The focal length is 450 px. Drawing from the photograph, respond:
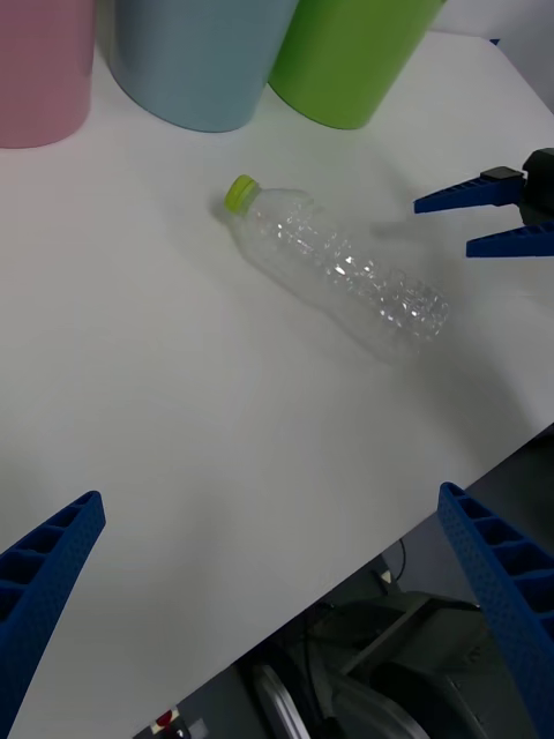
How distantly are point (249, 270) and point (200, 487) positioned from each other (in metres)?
0.188

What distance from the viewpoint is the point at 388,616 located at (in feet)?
1.985

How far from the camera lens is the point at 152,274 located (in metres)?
0.348

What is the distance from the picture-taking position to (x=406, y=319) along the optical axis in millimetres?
427

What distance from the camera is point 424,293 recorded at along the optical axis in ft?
1.389

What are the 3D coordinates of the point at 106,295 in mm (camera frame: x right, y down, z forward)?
(-121, -55, 326)

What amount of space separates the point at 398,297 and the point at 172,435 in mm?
246

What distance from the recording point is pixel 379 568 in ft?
3.323

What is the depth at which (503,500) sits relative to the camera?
5.020 feet

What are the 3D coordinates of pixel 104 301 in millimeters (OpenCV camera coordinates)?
(-122, -50, 323)

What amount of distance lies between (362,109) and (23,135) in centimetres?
36.0

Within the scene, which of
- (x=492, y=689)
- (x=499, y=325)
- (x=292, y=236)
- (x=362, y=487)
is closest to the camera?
(x=362, y=487)

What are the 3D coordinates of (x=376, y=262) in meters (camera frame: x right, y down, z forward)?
(0.087, -0.093, 0.387)

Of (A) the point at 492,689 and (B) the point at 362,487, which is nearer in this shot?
(B) the point at 362,487

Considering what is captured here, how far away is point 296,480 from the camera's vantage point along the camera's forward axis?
0.321 m

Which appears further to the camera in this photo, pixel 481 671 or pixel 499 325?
pixel 499 325

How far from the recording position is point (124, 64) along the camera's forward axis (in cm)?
39.7

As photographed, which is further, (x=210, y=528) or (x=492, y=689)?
(x=492, y=689)

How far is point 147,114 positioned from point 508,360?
0.429 meters

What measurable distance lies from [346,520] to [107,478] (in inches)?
6.51

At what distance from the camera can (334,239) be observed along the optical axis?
36.5cm

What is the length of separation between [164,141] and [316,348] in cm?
23.7

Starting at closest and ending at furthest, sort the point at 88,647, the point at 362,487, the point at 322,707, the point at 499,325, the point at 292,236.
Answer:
the point at 88,647
the point at 362,487
the point at 292,236
the point at 499,325
the point at 322,707
